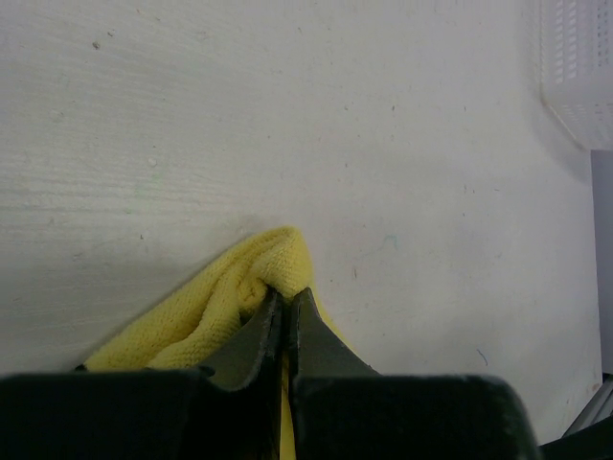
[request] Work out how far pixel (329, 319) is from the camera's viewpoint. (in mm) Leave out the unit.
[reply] 180
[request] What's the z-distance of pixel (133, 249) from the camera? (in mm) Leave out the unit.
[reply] 122
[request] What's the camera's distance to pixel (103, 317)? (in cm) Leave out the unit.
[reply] 11.5
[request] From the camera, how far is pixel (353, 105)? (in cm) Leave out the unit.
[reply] 20.1
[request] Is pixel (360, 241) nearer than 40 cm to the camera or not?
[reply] Yes
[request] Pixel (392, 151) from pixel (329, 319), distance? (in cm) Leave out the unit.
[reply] 10.7
